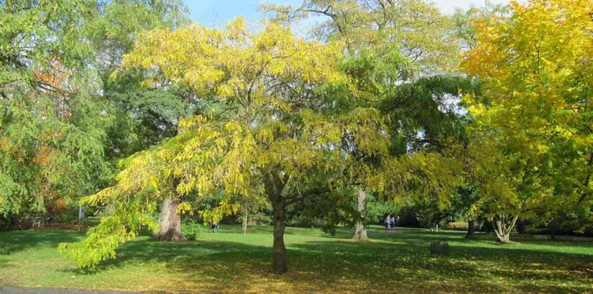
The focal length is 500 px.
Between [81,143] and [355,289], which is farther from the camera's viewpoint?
[81,143]

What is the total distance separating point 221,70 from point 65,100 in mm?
6670

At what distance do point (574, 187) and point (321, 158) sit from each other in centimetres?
494

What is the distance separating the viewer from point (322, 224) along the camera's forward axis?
1538 centimetres

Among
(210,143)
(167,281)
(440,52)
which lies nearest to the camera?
(210,143)

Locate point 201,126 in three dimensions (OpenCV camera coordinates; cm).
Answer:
(-188, -41, 981)

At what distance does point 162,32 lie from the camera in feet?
34.1

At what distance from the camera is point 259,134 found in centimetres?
926

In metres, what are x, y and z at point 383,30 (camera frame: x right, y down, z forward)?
(3.99, -5.37, 22.81)

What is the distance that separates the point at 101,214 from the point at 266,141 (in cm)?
503

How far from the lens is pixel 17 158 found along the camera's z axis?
13586 mm

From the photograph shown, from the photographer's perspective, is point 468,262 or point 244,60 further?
point 468,262

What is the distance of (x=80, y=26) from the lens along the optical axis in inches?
558

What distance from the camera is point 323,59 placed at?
406 inches

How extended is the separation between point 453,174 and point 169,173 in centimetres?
552

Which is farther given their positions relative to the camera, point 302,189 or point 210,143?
point 302,189

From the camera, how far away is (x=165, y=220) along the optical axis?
81.5 ft

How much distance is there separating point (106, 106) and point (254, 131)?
779cm

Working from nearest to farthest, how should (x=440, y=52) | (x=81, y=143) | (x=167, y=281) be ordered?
(x=167, y=281)
(x=81, y=143)
(x=440, y=52)

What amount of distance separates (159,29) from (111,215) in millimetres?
4219

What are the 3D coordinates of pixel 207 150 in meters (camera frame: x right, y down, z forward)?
(-1.68, 0.07, 9.34)

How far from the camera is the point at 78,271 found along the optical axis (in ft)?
39.9

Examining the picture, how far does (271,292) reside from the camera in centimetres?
1008
